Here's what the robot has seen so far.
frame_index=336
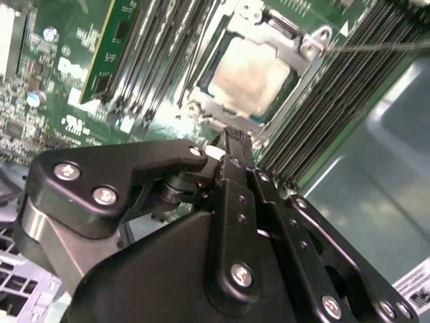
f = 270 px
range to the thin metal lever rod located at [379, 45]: 16.8 centimeters
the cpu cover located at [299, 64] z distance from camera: 16.9 centimeters
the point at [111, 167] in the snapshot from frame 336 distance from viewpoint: 7.9 centimeters
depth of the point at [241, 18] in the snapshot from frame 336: 15.6 centimeters
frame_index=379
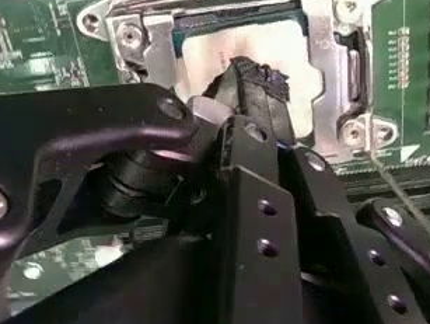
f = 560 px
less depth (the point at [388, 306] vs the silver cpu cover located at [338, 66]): the point at [388, 306]
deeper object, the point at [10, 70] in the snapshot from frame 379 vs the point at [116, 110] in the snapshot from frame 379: the point at [10, 70] in the snapshot from frame 379
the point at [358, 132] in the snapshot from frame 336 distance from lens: 19.6 centimeters
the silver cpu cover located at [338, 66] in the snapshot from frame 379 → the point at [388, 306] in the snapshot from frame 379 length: 10.8 centimeters
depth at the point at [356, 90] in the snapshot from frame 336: 18.3 centimeters
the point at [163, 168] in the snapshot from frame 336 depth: 9.6 centimeters
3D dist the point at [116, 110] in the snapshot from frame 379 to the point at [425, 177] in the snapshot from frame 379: 14.6 centimeters
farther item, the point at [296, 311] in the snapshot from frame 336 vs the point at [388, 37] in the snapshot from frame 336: the point at [388, 37] in the snapshot from frame 336
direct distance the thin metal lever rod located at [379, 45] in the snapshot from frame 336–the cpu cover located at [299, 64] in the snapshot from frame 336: 5.3 centimeters
